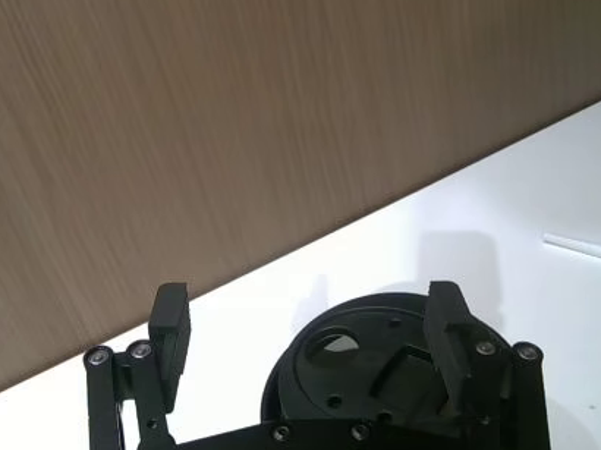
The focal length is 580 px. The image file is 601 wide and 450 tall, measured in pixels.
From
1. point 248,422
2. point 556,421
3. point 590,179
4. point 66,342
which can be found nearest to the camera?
point 556,421

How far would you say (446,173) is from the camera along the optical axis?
1.634 feet

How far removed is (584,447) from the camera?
268 mm

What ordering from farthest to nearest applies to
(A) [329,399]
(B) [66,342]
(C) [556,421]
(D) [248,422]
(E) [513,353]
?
(B) [66,342] > (D) [248,422] > (C) [556,421] > (A) [329,399] > (E) [513,353]

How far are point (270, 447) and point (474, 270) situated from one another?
289 mm

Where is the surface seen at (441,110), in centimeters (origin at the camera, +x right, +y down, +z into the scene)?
(11.6, -9.4, 46.9)

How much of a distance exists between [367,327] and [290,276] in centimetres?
21.9

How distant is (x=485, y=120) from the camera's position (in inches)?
19.47

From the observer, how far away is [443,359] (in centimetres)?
16.3

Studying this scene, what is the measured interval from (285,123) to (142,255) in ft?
0.447

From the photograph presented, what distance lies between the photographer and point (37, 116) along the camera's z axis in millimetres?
334

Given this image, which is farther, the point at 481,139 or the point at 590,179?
the point at 481,139

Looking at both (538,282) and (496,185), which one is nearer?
(538,282)

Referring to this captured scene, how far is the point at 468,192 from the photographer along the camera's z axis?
463mm

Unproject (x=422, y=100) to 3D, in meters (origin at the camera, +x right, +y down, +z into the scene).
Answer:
(0.097, -0.099, 0.456)

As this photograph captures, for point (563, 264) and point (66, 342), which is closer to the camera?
point (563, 264)

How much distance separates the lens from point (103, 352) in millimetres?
155

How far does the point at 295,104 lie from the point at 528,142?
0.740 feet

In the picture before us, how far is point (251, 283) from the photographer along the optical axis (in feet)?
1.412

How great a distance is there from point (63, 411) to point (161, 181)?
0.515ft

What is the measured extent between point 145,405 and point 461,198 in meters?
0.360

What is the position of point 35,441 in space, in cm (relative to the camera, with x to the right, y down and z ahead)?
(-15.8, 12.9, 34.8)

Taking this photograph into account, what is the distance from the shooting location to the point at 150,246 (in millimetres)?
402
